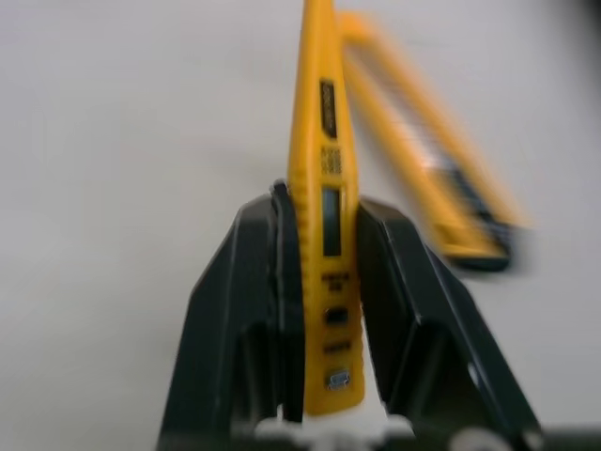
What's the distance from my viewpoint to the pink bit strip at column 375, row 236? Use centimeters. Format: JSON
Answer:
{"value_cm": null}
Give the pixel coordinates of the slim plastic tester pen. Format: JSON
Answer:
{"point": [324, 235]}
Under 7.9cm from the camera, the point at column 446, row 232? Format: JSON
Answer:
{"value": false}
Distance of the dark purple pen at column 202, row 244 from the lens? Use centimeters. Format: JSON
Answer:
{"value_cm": null}
